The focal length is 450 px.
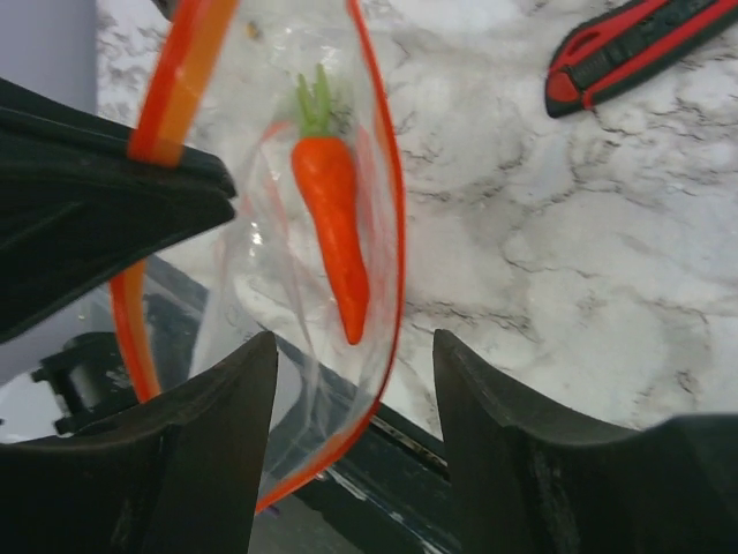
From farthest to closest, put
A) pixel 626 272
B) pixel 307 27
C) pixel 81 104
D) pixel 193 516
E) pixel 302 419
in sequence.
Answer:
pixel 81 104
pixel 302 419
pixel 307 27
pixel 626 272
pixel 193 516

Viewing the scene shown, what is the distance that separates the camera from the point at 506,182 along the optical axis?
0.273m

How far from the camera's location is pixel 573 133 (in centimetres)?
24.6

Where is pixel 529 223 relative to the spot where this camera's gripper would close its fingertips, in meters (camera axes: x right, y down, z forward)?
(0.100, -0.053, 0.121)

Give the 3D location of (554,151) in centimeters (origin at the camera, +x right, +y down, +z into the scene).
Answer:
(10.3, -7.2, 25.4)

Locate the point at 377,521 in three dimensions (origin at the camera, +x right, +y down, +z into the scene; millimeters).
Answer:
(5, 210, 391)

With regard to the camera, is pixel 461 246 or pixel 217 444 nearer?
pixel 217 444

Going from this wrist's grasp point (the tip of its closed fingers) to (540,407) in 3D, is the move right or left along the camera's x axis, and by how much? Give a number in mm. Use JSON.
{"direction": "right", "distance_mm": 36}

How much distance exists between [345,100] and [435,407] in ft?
0.764

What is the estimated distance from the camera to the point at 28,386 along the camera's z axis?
14.02 inches

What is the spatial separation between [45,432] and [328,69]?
1.146 feet

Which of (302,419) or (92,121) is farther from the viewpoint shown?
(302,419)

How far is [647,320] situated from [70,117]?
0.267 meters

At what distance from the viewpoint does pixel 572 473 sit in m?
0.048

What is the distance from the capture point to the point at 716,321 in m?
0.226

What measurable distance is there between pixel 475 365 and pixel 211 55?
0.092 meters

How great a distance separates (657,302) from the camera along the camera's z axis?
0.239 metres

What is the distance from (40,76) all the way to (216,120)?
274 millimetres

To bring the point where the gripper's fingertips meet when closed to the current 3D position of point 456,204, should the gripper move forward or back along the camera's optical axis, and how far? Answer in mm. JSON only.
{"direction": "forward", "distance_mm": 145}

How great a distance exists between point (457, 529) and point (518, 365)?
0.151 meters

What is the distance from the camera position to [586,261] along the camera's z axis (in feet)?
0.839

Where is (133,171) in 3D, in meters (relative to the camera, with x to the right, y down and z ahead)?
(-0.057, -0.026, 0.108)

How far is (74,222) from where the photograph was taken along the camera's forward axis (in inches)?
4.30

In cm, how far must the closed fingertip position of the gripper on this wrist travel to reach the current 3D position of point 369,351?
21.1

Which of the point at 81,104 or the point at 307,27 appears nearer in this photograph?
the point at 307,27

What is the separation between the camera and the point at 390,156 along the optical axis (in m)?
0.312

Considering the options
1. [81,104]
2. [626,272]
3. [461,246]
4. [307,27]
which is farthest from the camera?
[81,104]
